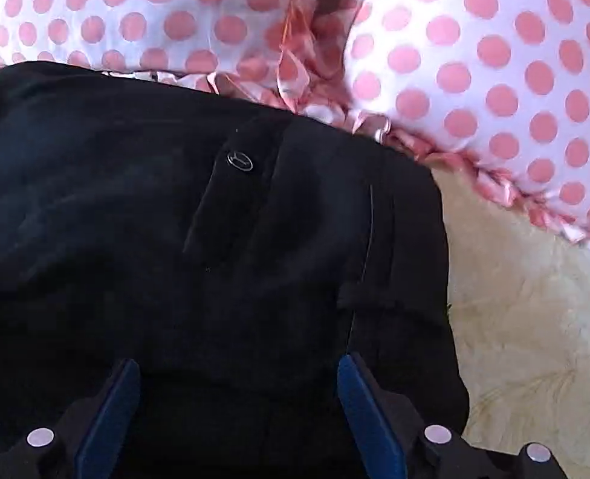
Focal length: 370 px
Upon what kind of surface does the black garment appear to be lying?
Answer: A beige, soft-looking fabric surface
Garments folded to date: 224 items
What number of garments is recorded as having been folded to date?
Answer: The record states that 224 items have been folded to date.
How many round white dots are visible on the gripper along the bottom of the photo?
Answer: There are three round white dots visible on the gripper.
Say whether the point at [145, 61] sits closer to the lens than the pants seen at [180, 250] does. Return a boolean.
Answer: false
Is the small button seen at [240, 160] or is the point at [330, 389] the farther one from the camera?
Answer: the small button seen at [240, 160]
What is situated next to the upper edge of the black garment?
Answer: White fabric with pink polka dots and ruffled edges
What distance separates the small button seen at [240, 160] from the pants seen at [180, 250]?
Answer: ~6.4 cm
